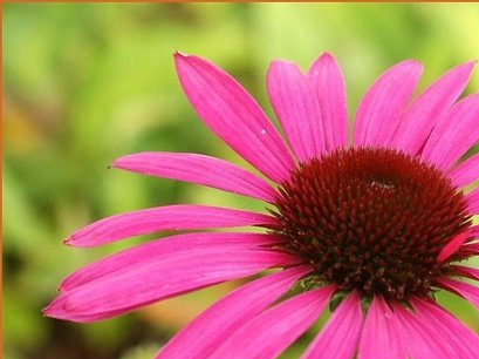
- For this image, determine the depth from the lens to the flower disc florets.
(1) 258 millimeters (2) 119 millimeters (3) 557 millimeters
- 1
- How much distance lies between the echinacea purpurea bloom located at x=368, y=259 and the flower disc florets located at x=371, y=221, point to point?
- 9 millimeters
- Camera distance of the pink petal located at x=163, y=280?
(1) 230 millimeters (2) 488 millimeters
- 1
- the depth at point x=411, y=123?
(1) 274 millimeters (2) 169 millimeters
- 1
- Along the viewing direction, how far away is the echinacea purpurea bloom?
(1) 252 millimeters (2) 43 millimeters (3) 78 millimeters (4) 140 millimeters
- 1
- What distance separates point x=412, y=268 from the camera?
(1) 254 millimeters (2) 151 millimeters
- 1
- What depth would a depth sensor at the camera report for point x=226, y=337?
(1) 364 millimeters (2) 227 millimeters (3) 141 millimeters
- 2
